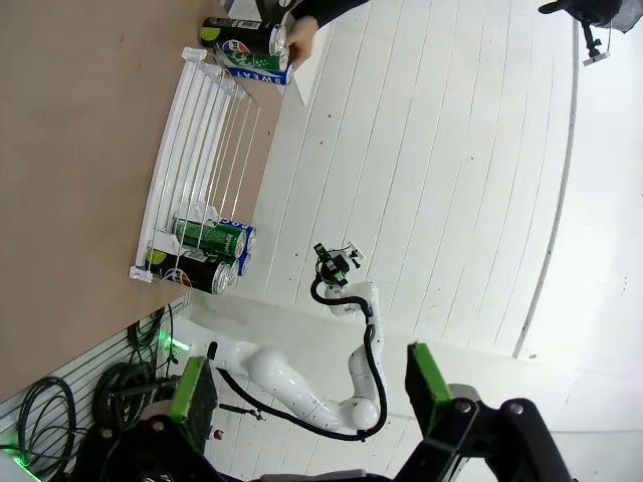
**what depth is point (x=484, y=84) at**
6.9 feet or so.

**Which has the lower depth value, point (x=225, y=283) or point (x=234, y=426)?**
Pretty sure it's point (x=225, y=283).

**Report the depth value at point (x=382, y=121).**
Close to 7.0 feet.

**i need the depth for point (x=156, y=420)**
Looks like 0.3 feet.

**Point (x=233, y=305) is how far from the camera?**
Around 7.4 feet.

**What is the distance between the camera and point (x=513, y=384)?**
7.3 feet or so.

